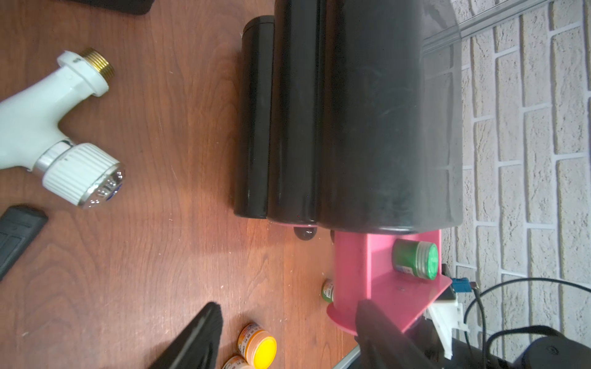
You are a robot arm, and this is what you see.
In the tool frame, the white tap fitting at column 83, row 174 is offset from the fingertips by 0.132 m to the left, 0.037 m up and 0.058 m forward.
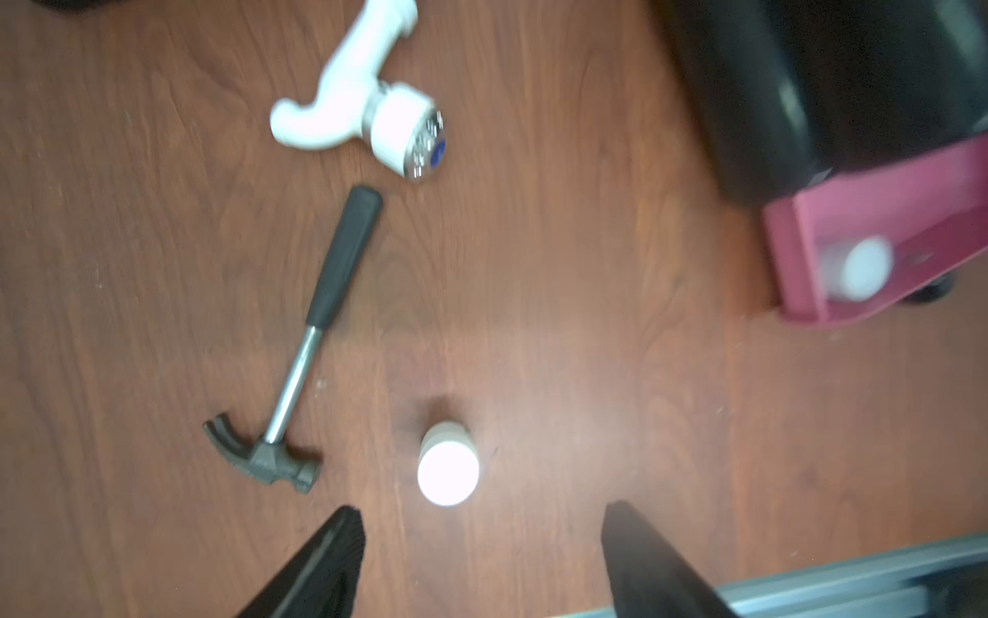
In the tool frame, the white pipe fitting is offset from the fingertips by 0.059 m to the left, 0.096 m up and 0.140 m forward.
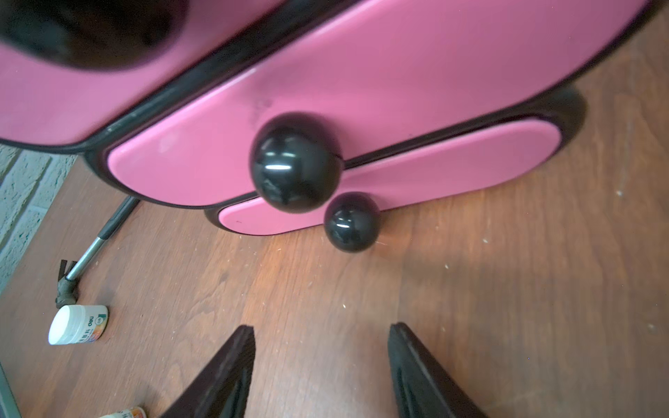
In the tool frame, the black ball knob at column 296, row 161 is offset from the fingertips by 0.009 m to the left, 0.069 m up and 0.002 m forward.
